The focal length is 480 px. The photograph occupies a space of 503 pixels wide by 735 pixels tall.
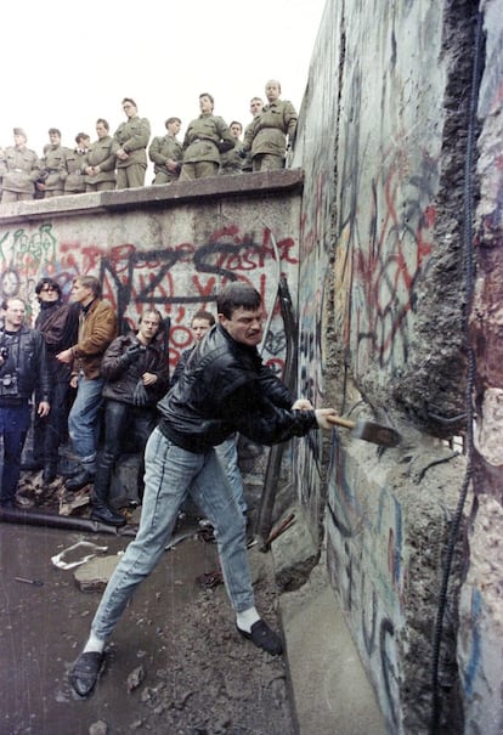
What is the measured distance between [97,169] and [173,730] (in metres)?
8.35

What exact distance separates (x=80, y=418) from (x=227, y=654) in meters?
2.91

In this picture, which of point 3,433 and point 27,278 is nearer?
point 3,433

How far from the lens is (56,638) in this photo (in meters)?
2.79

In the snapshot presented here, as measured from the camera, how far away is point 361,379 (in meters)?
2.19

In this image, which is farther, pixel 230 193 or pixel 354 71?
pixel 230 193

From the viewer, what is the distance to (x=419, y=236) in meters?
1.48

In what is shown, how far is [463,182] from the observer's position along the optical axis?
1.28 meters

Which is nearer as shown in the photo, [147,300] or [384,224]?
[384,224]

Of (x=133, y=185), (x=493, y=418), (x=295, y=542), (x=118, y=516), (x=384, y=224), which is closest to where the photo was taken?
(x=493, y=418)

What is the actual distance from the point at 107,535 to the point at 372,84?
3.89 m

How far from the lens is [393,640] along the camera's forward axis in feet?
5.23

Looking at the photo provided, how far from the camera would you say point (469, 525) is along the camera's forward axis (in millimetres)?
1194

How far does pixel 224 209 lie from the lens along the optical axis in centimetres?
493

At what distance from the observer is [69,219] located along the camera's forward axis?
5727 mm

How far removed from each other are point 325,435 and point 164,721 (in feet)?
5.21

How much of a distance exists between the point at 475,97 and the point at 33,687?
3.06 m

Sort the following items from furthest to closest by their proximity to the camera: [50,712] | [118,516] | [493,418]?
[118,516] → [50,712] → [493,418]

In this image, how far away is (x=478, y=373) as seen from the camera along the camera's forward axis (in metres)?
1.18

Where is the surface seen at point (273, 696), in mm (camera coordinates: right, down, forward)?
(108, 1584, 2311)

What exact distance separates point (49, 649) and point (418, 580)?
7.59ft

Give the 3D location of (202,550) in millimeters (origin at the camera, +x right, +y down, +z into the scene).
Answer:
(-400, 1492, 3904)

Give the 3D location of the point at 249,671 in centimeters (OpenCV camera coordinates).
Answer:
(-1, 156, 247)
